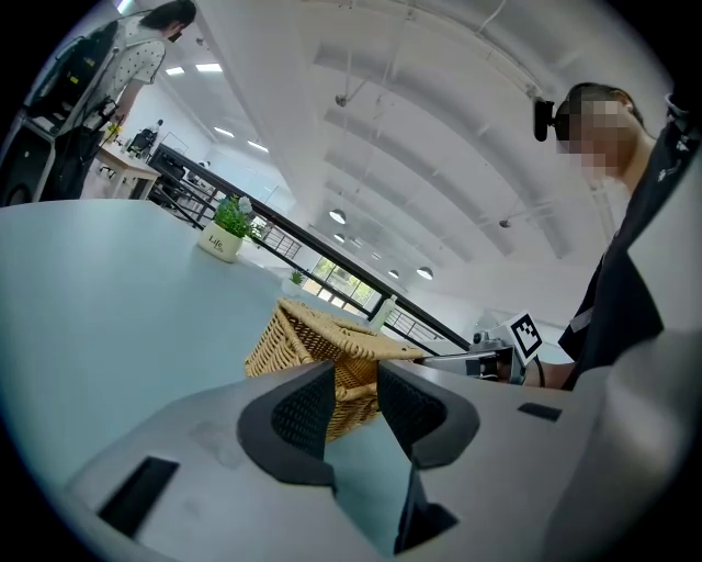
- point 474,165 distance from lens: 6.7 feet
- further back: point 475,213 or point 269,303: point 475,213
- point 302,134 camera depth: 8.8 feet
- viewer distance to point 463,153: 6.5 feet
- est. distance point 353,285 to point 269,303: 22.3 feet
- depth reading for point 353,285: 23.5 feet
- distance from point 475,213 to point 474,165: 3.8 feet
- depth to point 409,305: 3.7 feet
